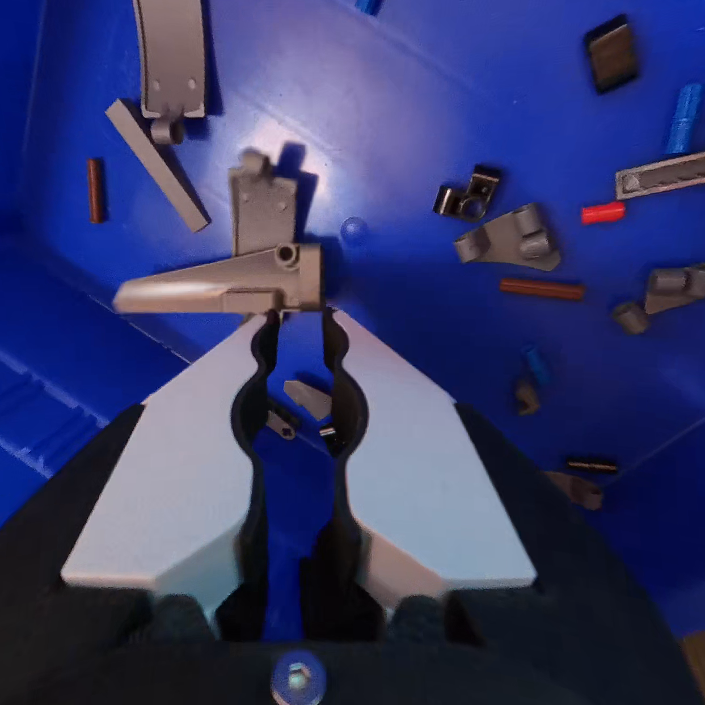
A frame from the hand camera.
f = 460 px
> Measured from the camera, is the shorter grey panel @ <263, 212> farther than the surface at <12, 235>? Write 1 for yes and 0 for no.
0
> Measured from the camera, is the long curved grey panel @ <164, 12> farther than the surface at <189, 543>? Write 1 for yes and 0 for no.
1
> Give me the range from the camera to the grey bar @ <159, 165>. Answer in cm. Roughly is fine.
Approximately 16 cm.
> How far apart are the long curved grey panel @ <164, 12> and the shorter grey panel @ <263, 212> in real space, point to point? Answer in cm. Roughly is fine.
7 cm or so.
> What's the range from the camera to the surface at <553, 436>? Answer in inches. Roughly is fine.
That's 7 in.
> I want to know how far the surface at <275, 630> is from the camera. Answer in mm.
I'd estimate 146 mm.
